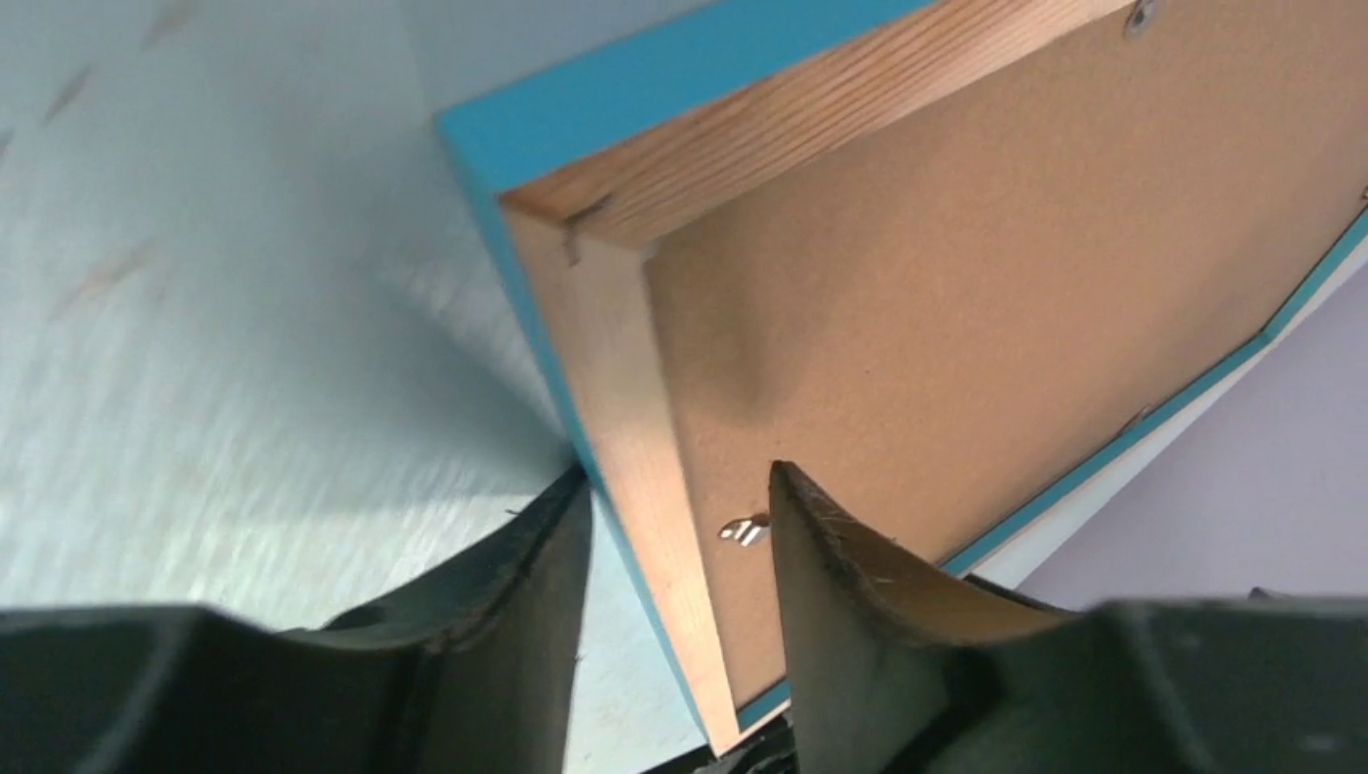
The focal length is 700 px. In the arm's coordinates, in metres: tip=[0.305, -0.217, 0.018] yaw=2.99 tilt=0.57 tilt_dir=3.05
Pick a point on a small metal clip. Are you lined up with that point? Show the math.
Small metal clip: pixel (742, 531)
Spot straight below the gripper: (662, 450)
Error right in the image ≈ 0.024 m
Error up in the image ≈ -0.057 m
Image right, in the arm's axes = (cos(yaw), sin(yaw)) = (cos(2.99), sin(2.99)) = (-0.989, 0.151)
Image up, in the arm's axes = (-sin(yaw), cos(yaw)) = (-0.151, -0.989)
Move = error right * image right + error up * image up = 0.024 * (-0.989, 0.151) + (-0.057) * (-0.151, -0.989) = (-0.015, 0.060) m
Target = tip + move = (0.305, -0.217) + (-0.015, 0.060) = (0.290, -0.157) m
Length of the move = sqrt((-0.015)^2 + 0.060^2) = 0.062 m
Lined up (within 0.02 m)? 0.062 >= 0.02, so no
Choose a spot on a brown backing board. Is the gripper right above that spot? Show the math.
Brown backing board: pixel (962, 294)
Spot straight below the gripper: (662, 450)
Error right in the image ≈ 0.095 m
Error up in the image ≈ -0.001 m
Image right, in the arm's axes = (cos(yaw), sin(yaw)) = (cos(2.99), sin(2.99)) = (-0.989, 0.151)
Image up, in the arm's axes = (-sin(yaw), cos(yaw)) = (-0.151, -0.989)
Move = error right * image right + error up * image up = 0.095 * (-0.989, 0.151) + (-0.001) * (-0.151, -0.989) = (-0.094, 0.015) m
Target = tip + move = (0.305, -0.217) + (-0.094, 0.015) = (0.211, -0.202) m
Length of the move = sqrt((-0.094)^2 + 0.015^2) = 0.095 m
Lined up (within 0.02 m)? 0.095 >= 0.02, so no
